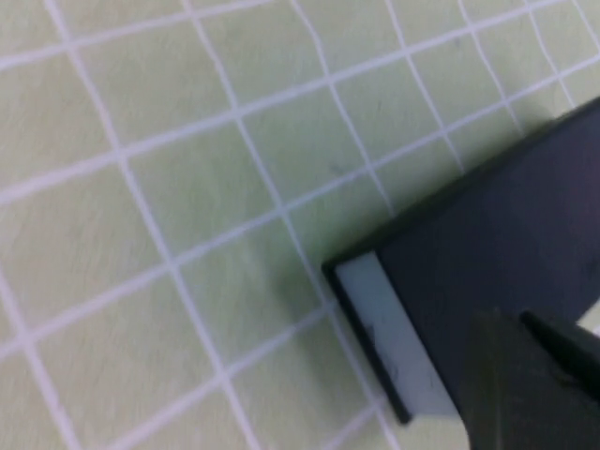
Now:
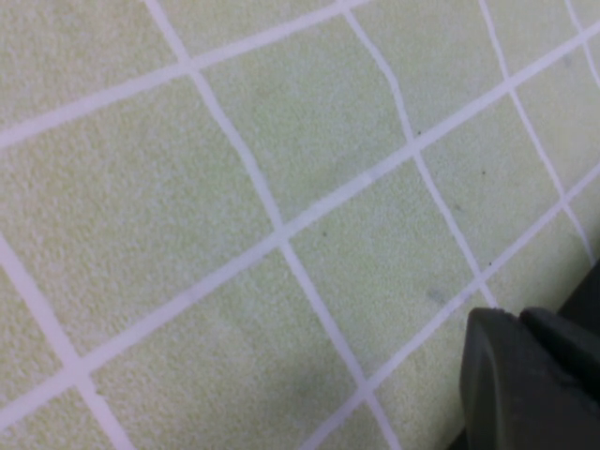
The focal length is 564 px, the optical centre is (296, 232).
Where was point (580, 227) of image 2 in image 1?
[455, 149]
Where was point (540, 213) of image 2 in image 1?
[422, 135]
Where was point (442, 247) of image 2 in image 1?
[343, 141]
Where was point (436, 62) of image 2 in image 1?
[350, 31]
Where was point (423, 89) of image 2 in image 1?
[339, 46]
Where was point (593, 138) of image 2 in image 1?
[473, 95]
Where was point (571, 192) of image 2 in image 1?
[449, 127]
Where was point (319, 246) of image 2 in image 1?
[259, 124]
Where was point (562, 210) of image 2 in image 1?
[441, 136]
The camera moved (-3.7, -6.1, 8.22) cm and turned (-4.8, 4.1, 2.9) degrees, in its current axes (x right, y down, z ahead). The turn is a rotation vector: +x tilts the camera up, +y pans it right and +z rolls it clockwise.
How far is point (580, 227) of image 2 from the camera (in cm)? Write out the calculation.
In image 1: (455, 149)
Lens distortion: small
With the camera's turn undone = (455, 149) rotated by (4.8, -4.1, -2.9) degrees = (409, 95)
Parallax in x = 409 − 580 = -171 px
Pixels from centre = 409 − 296 = 113 px
Depth = (focal length × move right − pixels from centre × move ahead) / parallax = (564 × (-3.7) − 113 × 8.22) / (-171) = (-2086.8 − 928.86) / (-171) = -3015.66 / (-171) = 17.6 cm
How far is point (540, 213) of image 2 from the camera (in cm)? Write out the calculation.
In image 1: (422, 135)
Lens distortion: small
With the camera's turn undone = (422, 135) rotated by (4.8, -4.1, -2.9) degrees = (376, 82)
Parallax in x = 376 − 540 = -164 px
Pixels from centre = 376 − 296 = 80 px
Depth = (focal length × move right − pixels from centre × move ahead) / parallax = (564 × (-3.7) − 80 × 8.22) / (-164) = (-2086.8 − 657.6) / (-164) = -2744.4 / (-164) = 16.7 cm
